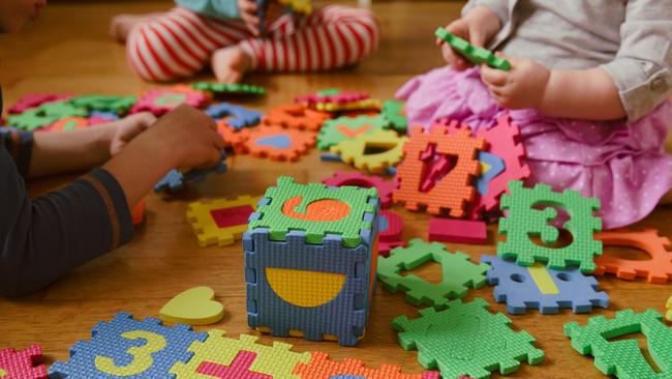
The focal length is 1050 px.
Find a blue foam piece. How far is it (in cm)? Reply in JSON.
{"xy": [311, 260], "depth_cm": 99.4}
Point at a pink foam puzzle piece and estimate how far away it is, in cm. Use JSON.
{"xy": [458, 231], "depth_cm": 122.4}
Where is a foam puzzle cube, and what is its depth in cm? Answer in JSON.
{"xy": [311, 260], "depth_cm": 99.4}
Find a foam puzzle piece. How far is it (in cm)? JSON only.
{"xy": [315, 211], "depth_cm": 102.4}
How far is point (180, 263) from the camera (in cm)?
117.4
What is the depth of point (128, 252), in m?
1.198
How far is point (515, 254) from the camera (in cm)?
115.8
